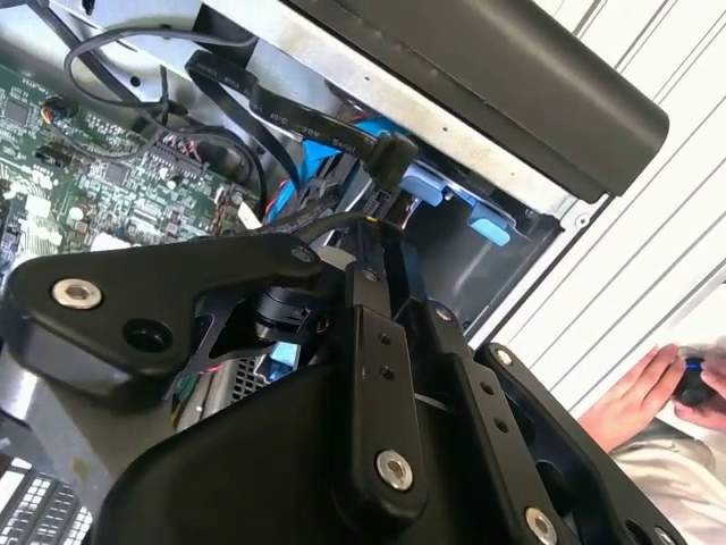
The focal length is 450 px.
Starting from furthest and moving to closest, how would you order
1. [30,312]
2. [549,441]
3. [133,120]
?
1. [133,120]
2. [549,441]
3. [30,312]

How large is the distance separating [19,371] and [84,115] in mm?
251

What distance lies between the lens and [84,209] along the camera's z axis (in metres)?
0.290

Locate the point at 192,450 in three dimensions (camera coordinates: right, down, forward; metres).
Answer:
(-0.024, 0.025, 0.063)

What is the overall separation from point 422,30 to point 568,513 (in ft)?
0.400

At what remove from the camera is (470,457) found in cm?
8.0

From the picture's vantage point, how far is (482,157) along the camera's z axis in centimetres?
14.2

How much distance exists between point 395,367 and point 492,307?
0.101 m

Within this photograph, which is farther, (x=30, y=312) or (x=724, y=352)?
(x=724, y=352)

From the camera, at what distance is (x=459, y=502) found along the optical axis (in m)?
0.075

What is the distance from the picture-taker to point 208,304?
9.0 centimetres

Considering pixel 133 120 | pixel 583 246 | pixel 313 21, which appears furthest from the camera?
pixel 583 246

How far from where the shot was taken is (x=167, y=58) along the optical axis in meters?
0.184

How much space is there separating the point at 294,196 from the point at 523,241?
0.109 meters

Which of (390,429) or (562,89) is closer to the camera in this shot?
(390,429)

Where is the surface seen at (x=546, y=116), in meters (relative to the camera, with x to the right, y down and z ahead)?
(0.056, -0.047, 0.136)

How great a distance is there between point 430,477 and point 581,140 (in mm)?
115

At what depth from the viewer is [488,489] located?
7.3 centimetres

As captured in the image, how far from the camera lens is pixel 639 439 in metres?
0.707

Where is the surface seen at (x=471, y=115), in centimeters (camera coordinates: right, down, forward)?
(3.3, -4.7, 13.6)

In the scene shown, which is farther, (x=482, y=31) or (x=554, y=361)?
(x=554, y=361)

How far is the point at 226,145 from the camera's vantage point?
0.902ft

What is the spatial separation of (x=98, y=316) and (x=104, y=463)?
0.022 meters
